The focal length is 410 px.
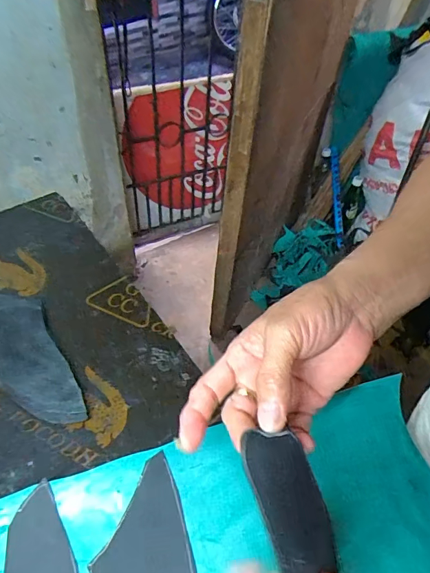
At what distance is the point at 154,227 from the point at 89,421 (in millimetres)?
1402

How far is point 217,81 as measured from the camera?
4.455 feet

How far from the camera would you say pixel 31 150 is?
0.998 m

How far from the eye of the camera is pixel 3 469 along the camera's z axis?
1.136 feet

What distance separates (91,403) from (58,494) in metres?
0.083

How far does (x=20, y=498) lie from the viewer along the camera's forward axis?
320 millimetres

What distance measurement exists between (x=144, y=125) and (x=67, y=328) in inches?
44.35

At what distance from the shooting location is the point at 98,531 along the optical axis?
1.030 ft

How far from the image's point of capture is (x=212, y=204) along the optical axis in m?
1.747

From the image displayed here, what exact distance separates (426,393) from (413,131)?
0.936 metres

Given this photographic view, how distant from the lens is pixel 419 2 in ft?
3.965

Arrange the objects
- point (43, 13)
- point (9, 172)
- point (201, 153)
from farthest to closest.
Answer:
1. point (201, 153)
2. point (9, 172)
3. point (43, 13)

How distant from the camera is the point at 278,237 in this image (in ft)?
4.747

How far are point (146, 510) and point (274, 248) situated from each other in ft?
3.982

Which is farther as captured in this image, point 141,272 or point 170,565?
point 141,272

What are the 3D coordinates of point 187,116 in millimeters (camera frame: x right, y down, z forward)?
(-95, -586, 1435)

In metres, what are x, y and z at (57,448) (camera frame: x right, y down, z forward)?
(-0.139, 0.142, 0.359)

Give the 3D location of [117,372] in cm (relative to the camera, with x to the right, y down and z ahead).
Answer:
(-9.7, 8.5, 40.7)

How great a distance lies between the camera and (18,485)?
337 mm

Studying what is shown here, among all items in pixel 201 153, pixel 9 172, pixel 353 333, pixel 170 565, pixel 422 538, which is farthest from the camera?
pixel 201 153

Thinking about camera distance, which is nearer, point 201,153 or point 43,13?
point 43,13

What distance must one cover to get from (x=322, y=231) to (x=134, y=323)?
109.8 cm
